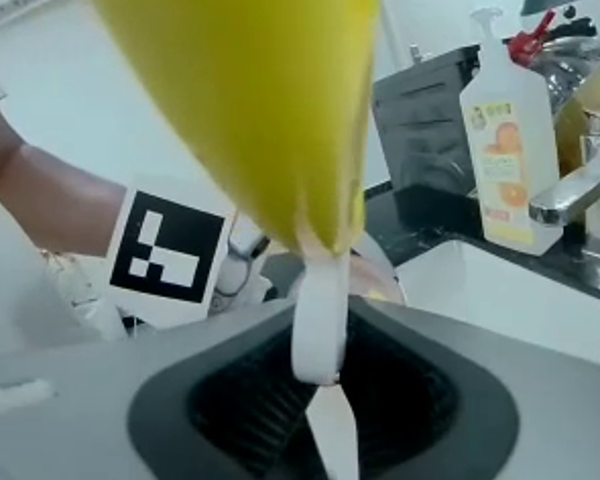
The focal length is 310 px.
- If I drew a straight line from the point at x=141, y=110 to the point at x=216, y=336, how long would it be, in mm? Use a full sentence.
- The point at x=141, y=110 and the point at x=216, y=336 sit about 2341 mm from each other.
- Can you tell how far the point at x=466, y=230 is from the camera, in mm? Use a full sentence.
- From the viewpoint of this photo, the point at x=466, y=230 is 471 mm away.
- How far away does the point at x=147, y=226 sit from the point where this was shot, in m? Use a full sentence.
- The distance from the camera to the point at x=147, y=226 is 0.16 m.
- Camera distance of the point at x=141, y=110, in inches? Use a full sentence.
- Relative to the camera, the point at x=141, y=110 sits at a depth of 76 in.
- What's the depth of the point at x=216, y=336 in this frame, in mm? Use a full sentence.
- From the viewpoint of this photo, the point at x=216, y=336 is 88 mm away.
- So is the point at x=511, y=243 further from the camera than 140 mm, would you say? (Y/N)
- Y
